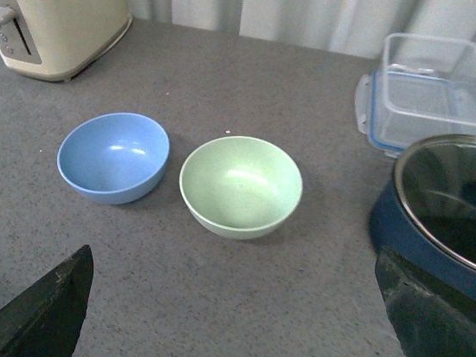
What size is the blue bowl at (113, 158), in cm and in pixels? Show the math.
True size ≈ 12.9 cm
Edge pixels: (57, 158), (167, 158)
Size in pixels = 167 - 57 = 110 px
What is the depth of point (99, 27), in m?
0.630
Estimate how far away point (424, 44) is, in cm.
56.7
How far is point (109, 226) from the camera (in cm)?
41.0
